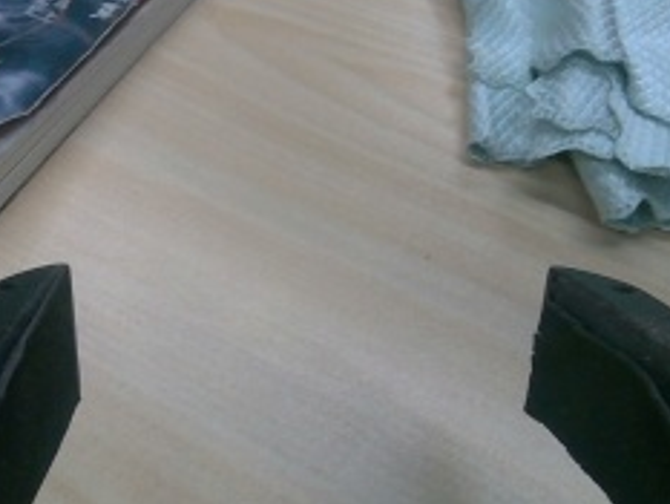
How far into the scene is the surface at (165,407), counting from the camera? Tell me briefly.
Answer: In camera coordinates, the surface at (165,407) has a depth of 13.6 centimeters.
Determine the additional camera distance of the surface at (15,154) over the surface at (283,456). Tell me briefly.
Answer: Relative to the surface at (283,456), the surface at (15,154) is further back by 2.3 centimeters.
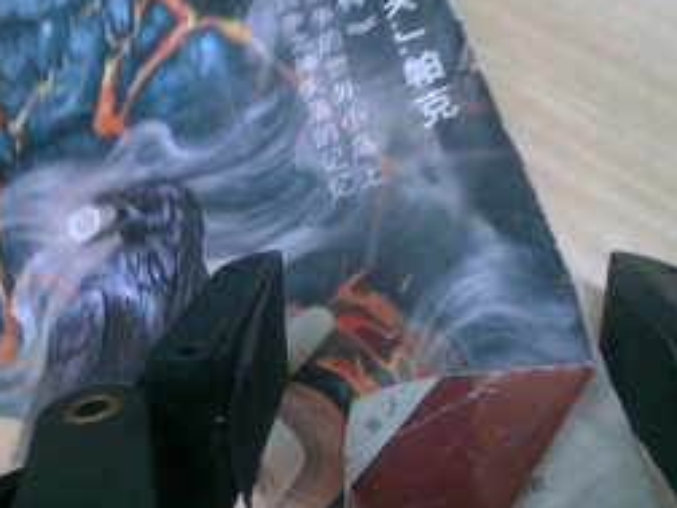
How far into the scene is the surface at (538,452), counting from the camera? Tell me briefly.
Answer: In camera coordinates, the surface at (538,452) has a depth of 7.8 centimeters.
